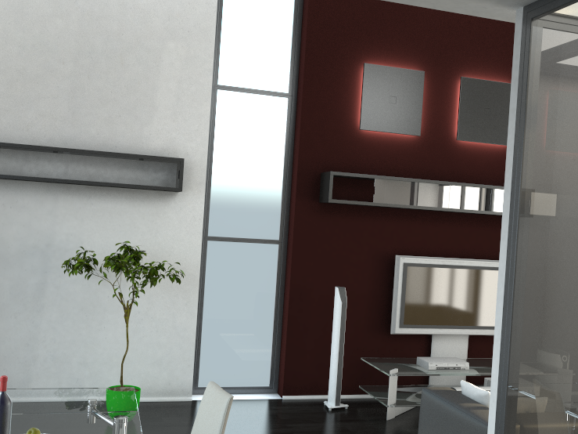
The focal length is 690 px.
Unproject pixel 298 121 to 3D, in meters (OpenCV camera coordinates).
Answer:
(0.10, -0.96, 7.00)

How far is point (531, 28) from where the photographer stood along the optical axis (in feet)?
8.64

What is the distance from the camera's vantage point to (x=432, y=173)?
7305 millimetres

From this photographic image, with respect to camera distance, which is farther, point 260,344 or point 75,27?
point 260,344

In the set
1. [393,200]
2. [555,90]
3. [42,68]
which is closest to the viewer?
[555,90]

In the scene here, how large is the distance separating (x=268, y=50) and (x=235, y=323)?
2769 millimetres

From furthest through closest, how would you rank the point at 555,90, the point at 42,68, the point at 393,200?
1. the point at 393,200
2. the point at 42,68
3. the point at 555,90

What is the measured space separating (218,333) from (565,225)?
503cm

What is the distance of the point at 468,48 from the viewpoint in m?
7.39

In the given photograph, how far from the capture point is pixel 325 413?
21.3 ft

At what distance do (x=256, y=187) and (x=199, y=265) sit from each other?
993 mm

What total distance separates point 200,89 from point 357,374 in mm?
3264

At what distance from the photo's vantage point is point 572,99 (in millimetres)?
2368

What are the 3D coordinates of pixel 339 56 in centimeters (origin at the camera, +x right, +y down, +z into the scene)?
(51, -163, 702)

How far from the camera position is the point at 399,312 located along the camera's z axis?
7027 millimetres

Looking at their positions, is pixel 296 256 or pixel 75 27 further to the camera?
pixel 296 256

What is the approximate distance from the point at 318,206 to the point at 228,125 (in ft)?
3.95

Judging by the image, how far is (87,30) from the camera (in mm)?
6398

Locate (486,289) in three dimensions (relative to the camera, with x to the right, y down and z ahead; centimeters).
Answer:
(209, 77, 727)

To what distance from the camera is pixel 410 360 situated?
7050mm

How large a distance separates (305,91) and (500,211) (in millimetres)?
2395

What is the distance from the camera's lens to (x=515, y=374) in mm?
2591
